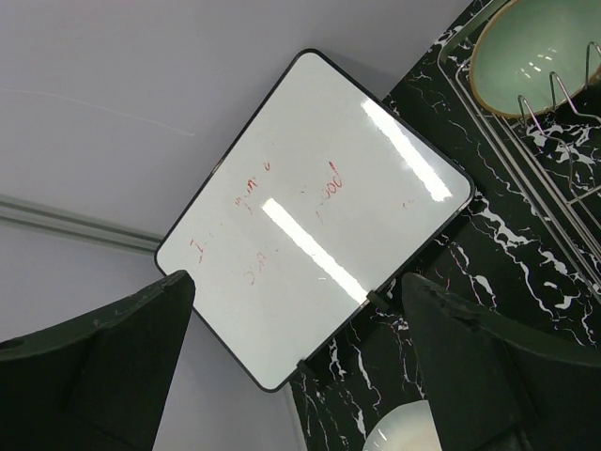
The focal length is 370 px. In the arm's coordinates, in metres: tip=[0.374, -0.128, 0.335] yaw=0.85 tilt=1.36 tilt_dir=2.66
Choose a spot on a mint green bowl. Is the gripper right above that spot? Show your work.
Mint green bowl: at (535, 38)
Spot straight below the gripper: (543, 337)
Gap right in the picture: about 0.074 m, after correcting for the viewing angle (in raw pixels, the point is left of the landing spot)
Gap up in the picture: about 0.272 m
Picture right, in the arm's axes = (cos(yaw), sin(yaw)) = (cos(0.85), sin(0.85)) = (0.660, 0.751)
Picture up, in the arm's axes = (-sin(yaw), cos(yaw)) = (-0.751, 0.660)
Move = gap right * picture right + gap up * picture up = 0.074 * (0.660, 0.751) + 0.272 * (-0.751, 0.660) = (-0.155, 0.235) m
Goal = tip + move = (0.374, -0.128) + (-0.155, 0.235) = (0.219, 0.107) m
Length of the move = sqrt((-0.155)^2 + 0.235^2) = 0.282 m
Lined up (within 0.02 m)? 0.282 >= 0.02, so no
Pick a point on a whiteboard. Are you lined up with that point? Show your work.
Whiteboard: at (326, 193)
Spot straight below the gripper: (543, 337)
Gap right in the picture: about -0.192 m
Gap up in the picture: about 0.194 m
Picture right, in the arm's axes = (cos(yaw), sin(yaw)) = (cos(0.85), sin(0.85)) = (0.660, 0.751)
Picture up, in the arm's axes = (-sin(yaw), cos(yaw)) = (-0.751, 0.660)
Move = gap right * picture right + gap up * picture up = -0.192 * (0.660, 0.751) + 0.194 * (-0.751, 0.660) = (-0.272, -0.016) m
Goal = tip + move = (0.374, -0.128) + (-0.272, -0.016) = (0.102, -0.144) m
Length of the move = sqrt((-0.272)^2 + (-0.016)^2) = 0.272 m
Lined up (within 0.02 m)? 0.272 >= 0.02, so no
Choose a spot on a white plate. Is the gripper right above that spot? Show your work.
White plate: at (406, 429)
Spot straight below the gripper: (543, 337)
Gap right in the picture: about -0.142 m
Gap up in the picture: about -0.090 m
Picture right, in the arm's axes = (cos(yaw), sin(yaw)) = (cos(0.85), sin(0.85)) = (0.660, 0.751)
Picture up, in the arm's axes = (-sin(yaw), cos(yaw)) = (-0.751, 0.660)
Move = gap right * picture right + gap up * picture up = -0.142 * (0.660, 0.751) + (-0.090) * (-0.751, 0.660) = (-0.026, -0.166) m
Goal = tip + move = (0.374, -0.128) + (-0.026, -0.166) = (0.348, -0.294) m
Length of the move = sqrt((-0.026)^2 + (-0.166)^2) = 0.168 m
Lined up (within 0.02 m)? 0.168 >= 0.02, so no
